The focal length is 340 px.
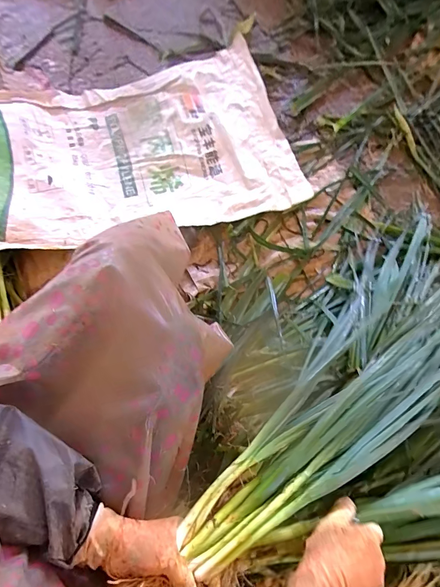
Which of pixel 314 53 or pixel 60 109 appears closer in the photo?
pixel 60 109

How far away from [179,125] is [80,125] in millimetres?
275

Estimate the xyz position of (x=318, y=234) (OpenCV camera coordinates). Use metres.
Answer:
(0.233, -0.121, 0.888)

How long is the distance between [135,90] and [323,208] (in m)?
0.642

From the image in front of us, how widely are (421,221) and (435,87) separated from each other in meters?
0.487

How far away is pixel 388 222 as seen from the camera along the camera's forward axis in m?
0.908

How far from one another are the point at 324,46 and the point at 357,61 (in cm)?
11.1

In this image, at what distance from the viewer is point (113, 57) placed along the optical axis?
1153 millimetres

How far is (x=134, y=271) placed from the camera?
38.4 cm

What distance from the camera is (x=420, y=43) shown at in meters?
1.198

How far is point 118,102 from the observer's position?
42.77 inches

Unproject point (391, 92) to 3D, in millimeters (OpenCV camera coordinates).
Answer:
(457, -512, 1102)

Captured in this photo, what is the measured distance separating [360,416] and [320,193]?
0.646 meters

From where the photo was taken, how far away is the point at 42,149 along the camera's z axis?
0.943 m

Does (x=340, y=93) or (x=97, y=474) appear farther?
(x=340, y=93)

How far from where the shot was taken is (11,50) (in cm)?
123.0

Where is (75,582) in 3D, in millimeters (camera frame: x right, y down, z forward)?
(-156, 312, 292)

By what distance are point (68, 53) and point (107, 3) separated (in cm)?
22.9

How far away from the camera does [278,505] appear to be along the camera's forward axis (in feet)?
1.146

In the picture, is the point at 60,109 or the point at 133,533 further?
the point at 60,109

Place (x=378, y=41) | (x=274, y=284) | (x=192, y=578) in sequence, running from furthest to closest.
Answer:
(x=378, y=41) > (x=274, y=284) > (x=192, y=578)

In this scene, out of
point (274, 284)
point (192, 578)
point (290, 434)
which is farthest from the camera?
point (274, 284)

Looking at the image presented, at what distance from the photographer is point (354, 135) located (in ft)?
3.397
